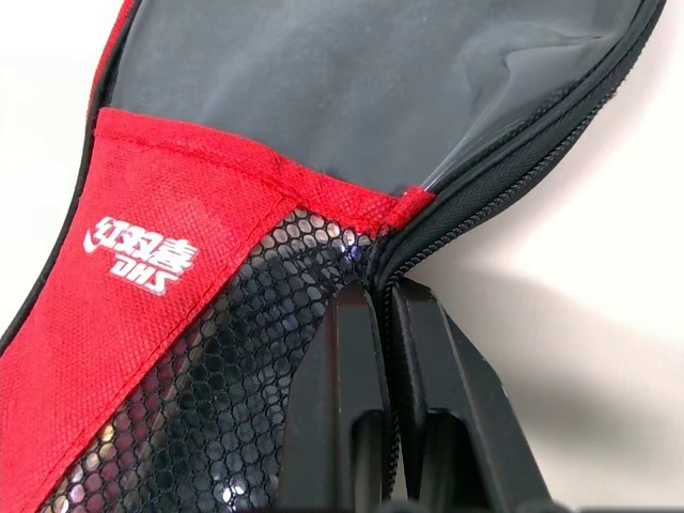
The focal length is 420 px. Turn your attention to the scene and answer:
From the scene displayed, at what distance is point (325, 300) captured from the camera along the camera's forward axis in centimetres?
9.6

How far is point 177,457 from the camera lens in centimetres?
9.6

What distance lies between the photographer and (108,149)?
0.407 ft

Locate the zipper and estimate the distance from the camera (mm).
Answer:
(502, 160), 85 mm

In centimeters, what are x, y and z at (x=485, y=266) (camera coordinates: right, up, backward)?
(3.7, -0.2, -10.6)

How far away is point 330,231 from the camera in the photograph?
100 mm

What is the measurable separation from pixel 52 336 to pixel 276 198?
0.074 meters

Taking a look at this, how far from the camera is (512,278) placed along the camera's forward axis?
4.08 inches

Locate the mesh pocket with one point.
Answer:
(236, 364)

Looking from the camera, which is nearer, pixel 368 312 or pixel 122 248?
pixel 368 312

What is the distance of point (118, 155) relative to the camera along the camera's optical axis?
12.2cm

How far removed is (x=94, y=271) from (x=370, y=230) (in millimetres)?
77

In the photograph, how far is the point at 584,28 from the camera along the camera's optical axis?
3.90 inches

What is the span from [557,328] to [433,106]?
0.064 m

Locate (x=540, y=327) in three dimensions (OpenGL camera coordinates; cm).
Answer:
(4.9, -1.7, -10.0)

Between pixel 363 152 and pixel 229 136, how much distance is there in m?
0.037

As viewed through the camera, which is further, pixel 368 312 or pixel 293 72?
pixel 293 72

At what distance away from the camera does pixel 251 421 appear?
0.308 ft
